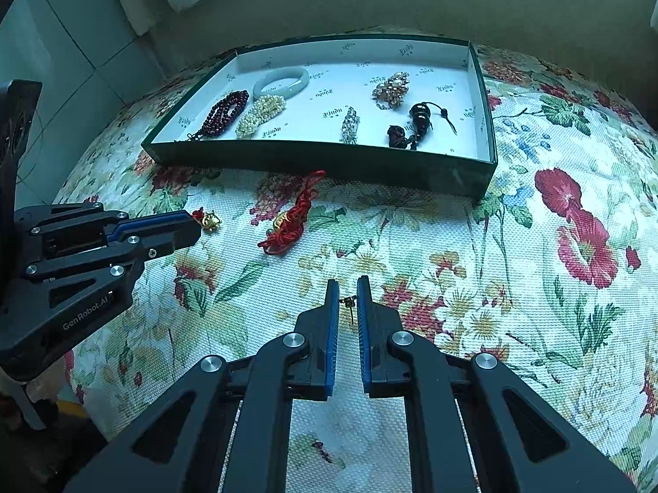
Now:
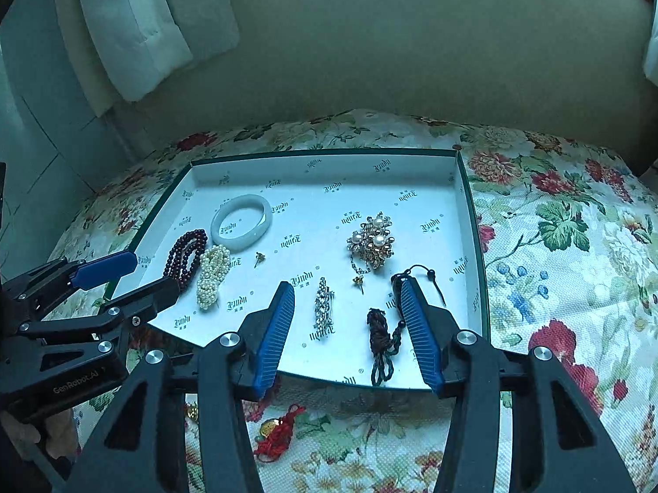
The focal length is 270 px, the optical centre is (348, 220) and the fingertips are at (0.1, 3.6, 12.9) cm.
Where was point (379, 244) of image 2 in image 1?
[400, 85]
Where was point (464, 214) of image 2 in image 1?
[474, 81]
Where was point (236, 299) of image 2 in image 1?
[271, 130]
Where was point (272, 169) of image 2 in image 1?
[311, 52]
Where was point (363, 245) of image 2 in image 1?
[386, 89]
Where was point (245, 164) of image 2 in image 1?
[287, 48]
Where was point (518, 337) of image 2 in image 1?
[524, 169]
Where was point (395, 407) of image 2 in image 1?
[411, 202]
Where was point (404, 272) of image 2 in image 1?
[421, 103]
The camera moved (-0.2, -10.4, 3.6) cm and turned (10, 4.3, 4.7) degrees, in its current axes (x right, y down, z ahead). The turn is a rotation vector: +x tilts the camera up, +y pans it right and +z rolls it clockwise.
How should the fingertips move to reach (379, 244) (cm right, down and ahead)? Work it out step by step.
Match in image 1: (400, 85)
Lens distortion: too large to triangulate
Depth by eye ≈ 20.4 cm
Right of the camera = (x - centre x) × depth / focal length = (379 - 348) × 20.4 / 270 = 2.3 cm
Down from the camera = (y - centre y) × depth / focal length = (244 - 220) × 20.4 / 270 = 1.8 cm
From the fingertips = (right, down, depth) - fingertips = (2.3, 1.8, 20.4) - (0.1, 3.6, 12.9) = (2.2, -1.8, 7.5) cm
Between the fingers? no
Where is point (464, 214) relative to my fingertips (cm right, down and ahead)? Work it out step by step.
Match in image 1: (474, 81)
Lens distortion: too large to triangulate
Depth by eye ≈ 21.4 cm
Right of the camera ≈ 9.9 cm
Down from the camera ≈ -0.6 cm
From the fingertips = (right, down, depth) - fingertips = (9.9, -0.6, 21.4) - (0.1, 3.6, 12.9) = (9.8, -4.2, 8.5) cm
Between the fingers? no
